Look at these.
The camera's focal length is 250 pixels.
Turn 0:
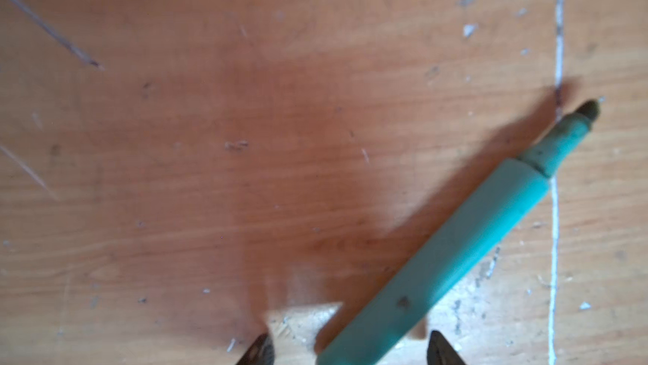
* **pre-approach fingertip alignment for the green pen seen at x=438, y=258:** 30 mm right and 37 mm up
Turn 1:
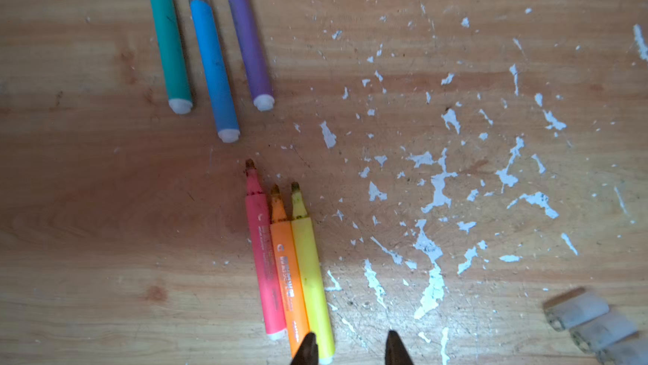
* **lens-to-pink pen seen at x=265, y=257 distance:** 180 mm
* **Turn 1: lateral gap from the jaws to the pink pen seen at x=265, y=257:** 56 mm left
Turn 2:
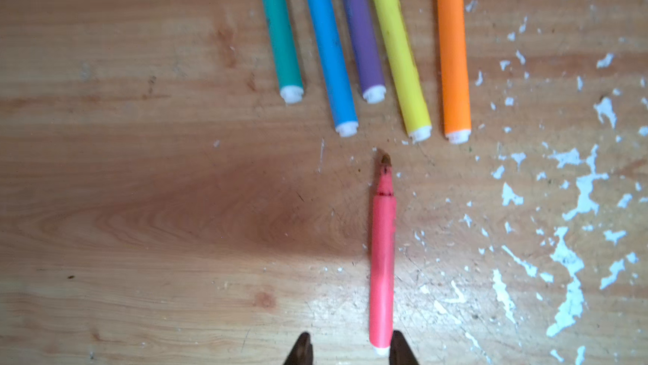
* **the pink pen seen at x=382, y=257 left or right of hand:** right
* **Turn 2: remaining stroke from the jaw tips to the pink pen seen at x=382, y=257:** 69 mm
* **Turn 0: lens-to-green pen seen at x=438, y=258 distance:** 80 mm
